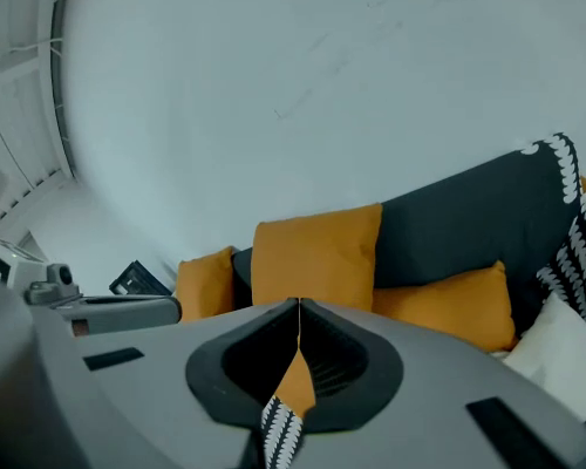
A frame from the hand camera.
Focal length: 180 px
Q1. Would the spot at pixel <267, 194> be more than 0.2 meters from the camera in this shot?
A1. Yes.

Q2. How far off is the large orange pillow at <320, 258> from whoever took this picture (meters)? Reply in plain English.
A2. From the lens, the large orange pillow at <320, 258> is about 0.358 meters away.

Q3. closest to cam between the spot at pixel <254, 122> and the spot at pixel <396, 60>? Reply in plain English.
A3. Between the spot at pixel <254, 122> and the spot at pixel <396, 60>, the one more in the foreground is the spot at pixel <396, 60>.

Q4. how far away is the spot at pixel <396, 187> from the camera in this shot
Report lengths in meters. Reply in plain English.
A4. The spot at pixel <396, 187> lies at roughly 0.345 meters from the camera.

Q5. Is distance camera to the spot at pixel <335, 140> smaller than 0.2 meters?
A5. No.

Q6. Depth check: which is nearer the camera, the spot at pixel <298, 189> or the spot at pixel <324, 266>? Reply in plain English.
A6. Checking the spot at pixel <298, 189> against the spot at pixel <324, 266>, the one with less depth is the spot at pixel <324, 266>.

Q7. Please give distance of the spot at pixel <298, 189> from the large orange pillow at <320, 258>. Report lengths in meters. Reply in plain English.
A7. The Euclidean distance from the spot at pixel <298, 189> to the large orange pillow at <320, 258> measures 0.194 meters.

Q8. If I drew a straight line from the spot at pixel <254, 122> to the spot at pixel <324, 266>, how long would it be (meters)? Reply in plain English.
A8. As the crow flies, the spot at pixel <254, 122> to the spot at pixel <324, 266> is 0.358 meters.

